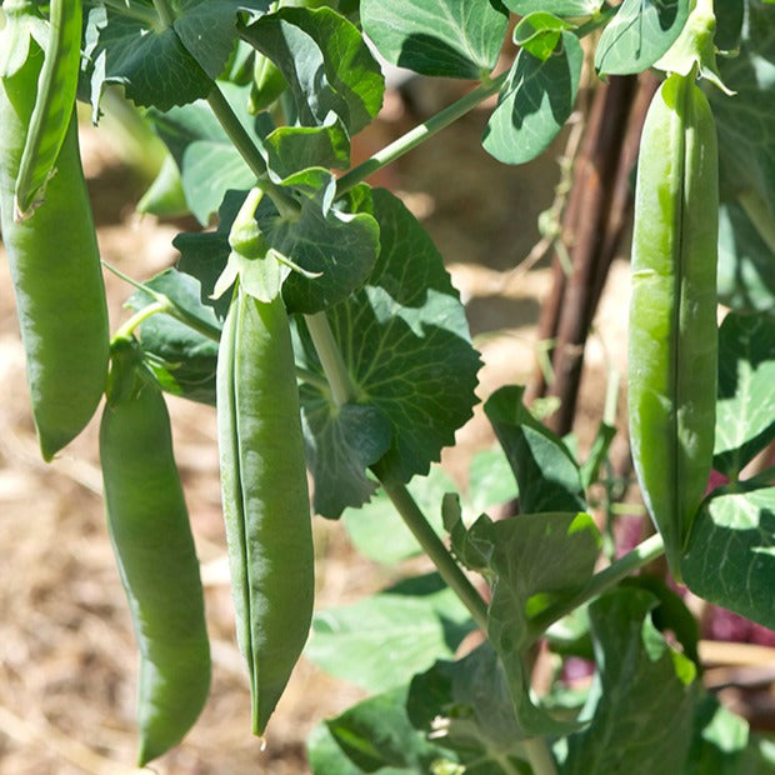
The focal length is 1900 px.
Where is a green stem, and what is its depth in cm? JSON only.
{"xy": [395, 488], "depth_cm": 36.1}
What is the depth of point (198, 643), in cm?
37.5
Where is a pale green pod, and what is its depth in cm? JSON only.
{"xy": [674, 311], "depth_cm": 31.8}
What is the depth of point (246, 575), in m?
0.315
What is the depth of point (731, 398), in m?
0.389
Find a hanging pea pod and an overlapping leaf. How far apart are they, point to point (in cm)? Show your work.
Hanging pea pod: at (265, 476), depth ≈ 30.9 cm
Overlapping leaf: at (401, 348), depth ≈ 37.0 cm
Offset across the image ≈ 3.2 cm
Depth offset = 37.0 − 30.9 = 6.1 cm
Total distance = √(offset across the image² + depth offset²) = √(3.2² + 6.1²) = 6.9 cm
